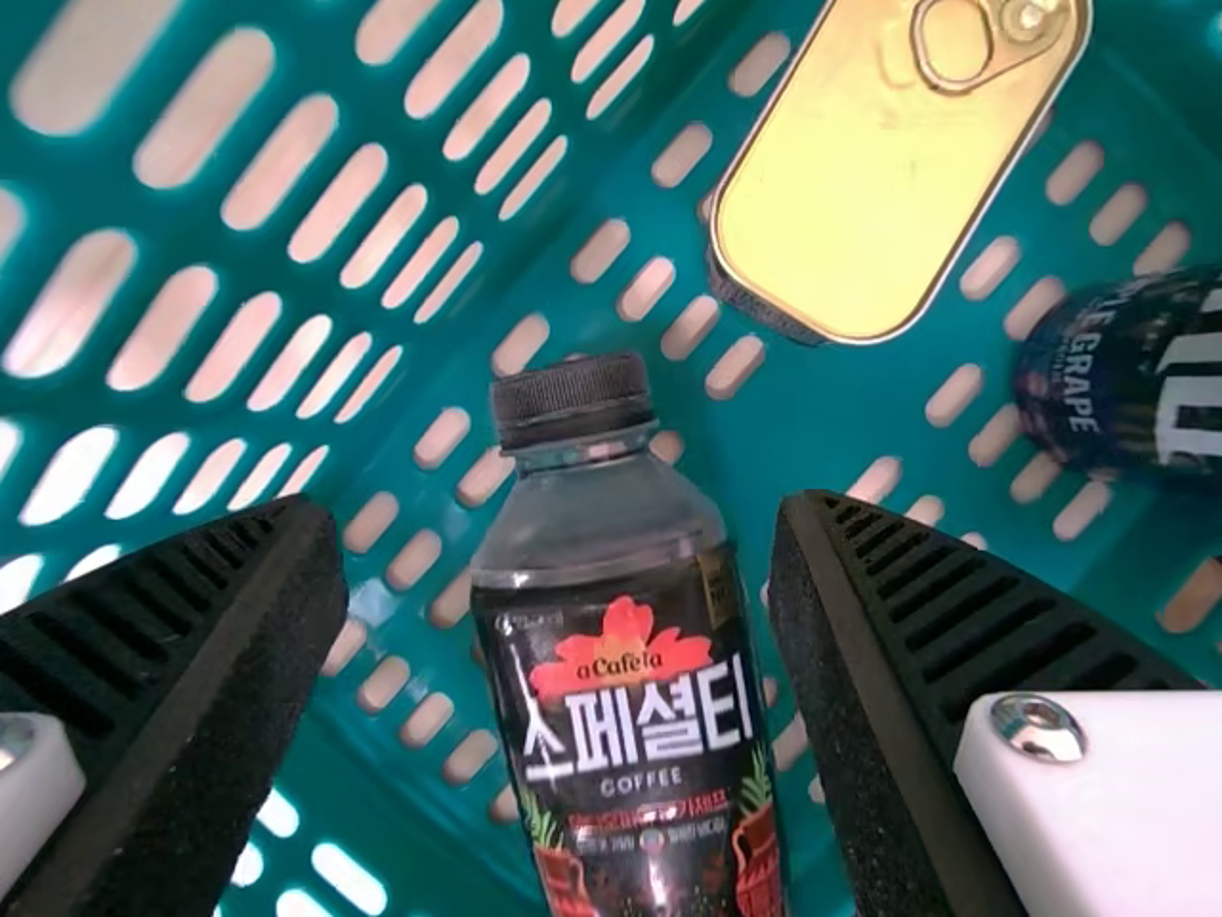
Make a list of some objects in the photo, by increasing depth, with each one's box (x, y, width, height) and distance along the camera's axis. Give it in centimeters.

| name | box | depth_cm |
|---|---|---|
| green plastic basket | [0, 0, 1222, 917] | 12.5 |
| dark grape drink can | [1014, 266, 208, 221] | 16.9 |
| gold tin can | [710, 0, 382, 344] | 17.3 |

